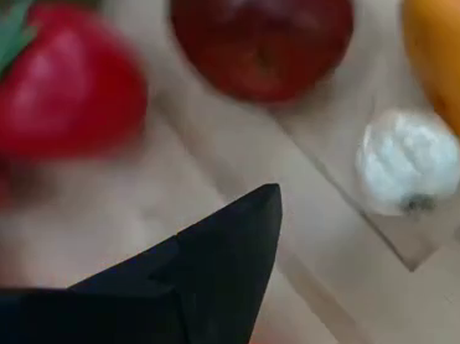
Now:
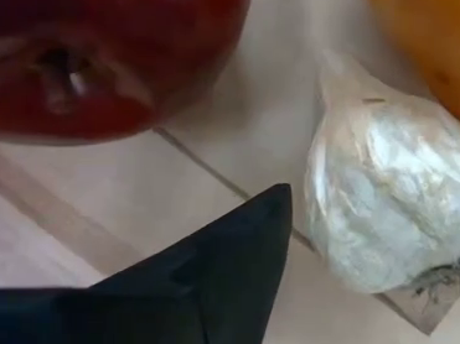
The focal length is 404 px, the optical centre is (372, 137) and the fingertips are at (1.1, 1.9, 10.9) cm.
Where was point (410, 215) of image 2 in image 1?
[409, 157]
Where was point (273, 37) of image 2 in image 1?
[351, 75]
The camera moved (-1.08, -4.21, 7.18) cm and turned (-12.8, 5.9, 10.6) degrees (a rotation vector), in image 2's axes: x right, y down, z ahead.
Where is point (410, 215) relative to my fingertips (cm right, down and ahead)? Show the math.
Same point in image 1: (409, 157)
Lens distortion: small
Without the rotation = (409, 157) rotated by (12.8, -5.9, -10.6) degrees = (362, 63)
Shift in y = 63 − 215 = -152 px
Pixels from centre = 63 − 137 = -74 px
Depth = (focal length × move down − pixels from centre × move ahead) / shift = (404 × (-4.21) − (-74) × 7.18) / (-152) = (-1700.84 − (-531.32)) / (-152) = -1169.52 / (-152) = 7.7 cm
Right of the camera = (x − centre x) × depth / focal length = (410 − 372) × 7.7 / 404 = 0.7 cm
Down from the camera = (y − centre y) × depth / focal length = (215 − 137) × 7.7 / 404 = 1.5 cm
Offset = (right, down, depth) − fingertips = (0.7, 1.5, 7.7) − (1.1, 1.9, 10.9) = (-0.4, -0.4, -3.2) cm
Between the fingers? maybe
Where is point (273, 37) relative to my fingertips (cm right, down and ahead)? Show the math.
Same point in image 1: (351, 75)
Lens distortion: small
Without the rotation = (351, 75) rotated by (12.8, -5.9, -10.6) degrees = (286, -14)
Shift in y = -14 − 37 = -51 px
Pixels from centre = -14 − 137 = -151 px
Depth = (focal length × move down − pixels from centre × move ahead) / shift = (404 × (-4.21) − (-151) × 7.18) / (-51) = (-1700.84 − (-1084.18)) / (-51) = -616.66 / (-51) = 12.1 cm
Right of the camera = (x − centre x) × depth / focal length = (273 − 372) × 12.1 / 404 = -3.0 cm
Down from the camera = (y − centre y) × depth / focal length = (37 − 137) × 12.1 / 404 = -3.0 cm
Offset = (right, down, depth) − fingertips = (-3.0, -3.0, 12.1) − (1.1, 1.9, 10.9) = (-4.1, -4.9, 1.2) cm
Between the fingers? no
